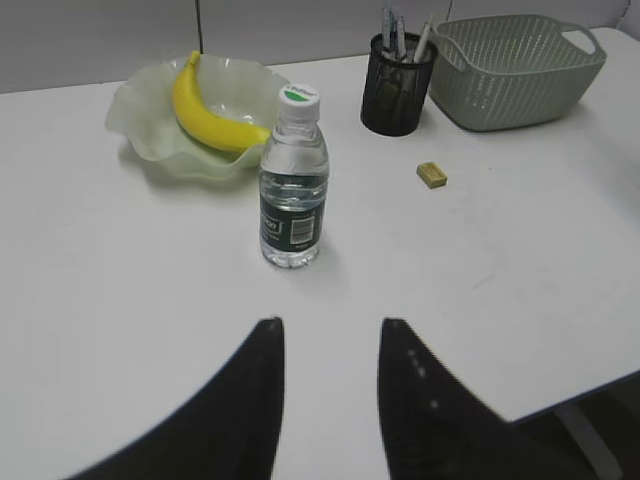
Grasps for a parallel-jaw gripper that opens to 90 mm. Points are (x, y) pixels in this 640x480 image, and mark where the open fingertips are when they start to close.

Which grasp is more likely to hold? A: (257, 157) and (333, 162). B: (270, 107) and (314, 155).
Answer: B

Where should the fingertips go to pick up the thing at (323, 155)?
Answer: [[260, 132], [332, 137]]

